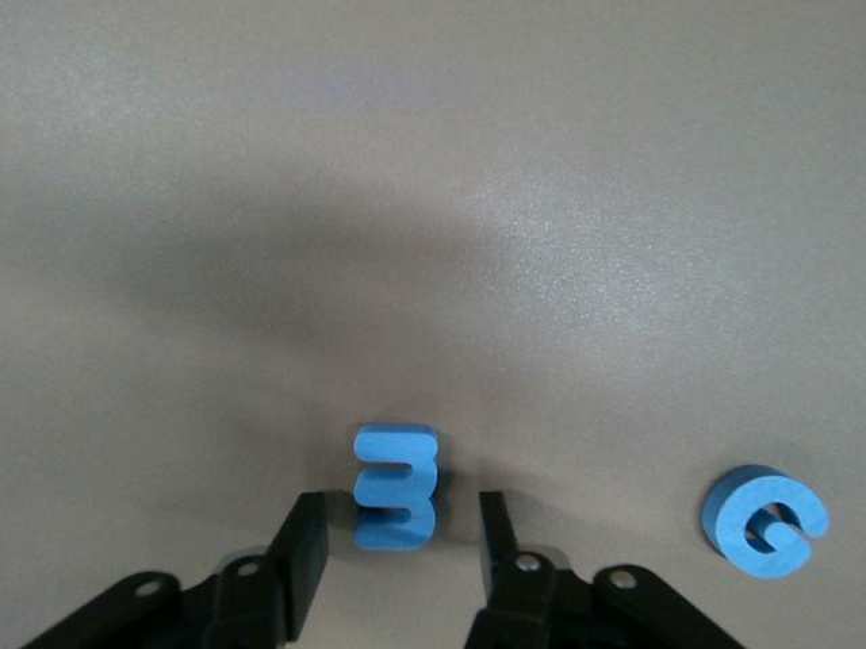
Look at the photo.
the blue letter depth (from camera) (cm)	15.2
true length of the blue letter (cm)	3.8
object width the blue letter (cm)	2.4
